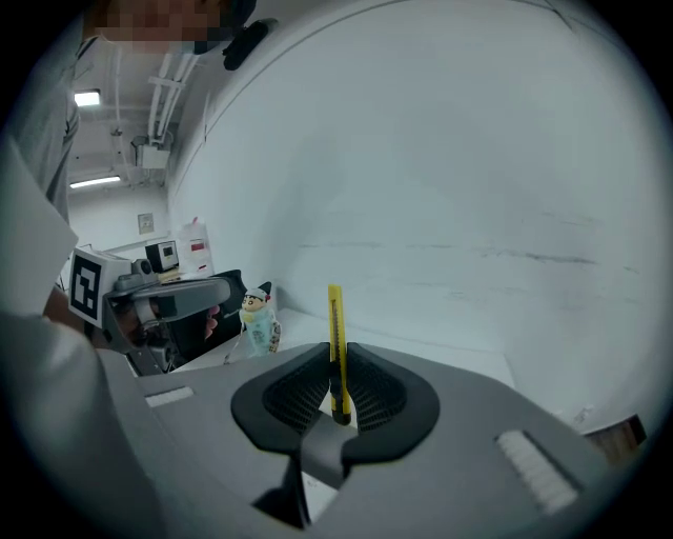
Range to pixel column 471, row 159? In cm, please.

roughly 27.4 centimetres

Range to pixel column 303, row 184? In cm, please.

roughly 53.9 centimetres

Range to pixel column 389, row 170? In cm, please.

roughly 38.5 centimetres

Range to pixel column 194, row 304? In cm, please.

roughly 12.0 centimetres

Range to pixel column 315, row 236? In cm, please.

roughly 56.4 centimetres

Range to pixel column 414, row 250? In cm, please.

roughly 40.4 centimetres

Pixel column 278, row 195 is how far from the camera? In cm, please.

roughly 61.5 centimetres

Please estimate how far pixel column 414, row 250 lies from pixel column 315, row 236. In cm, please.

roughly 33.6 centimetres

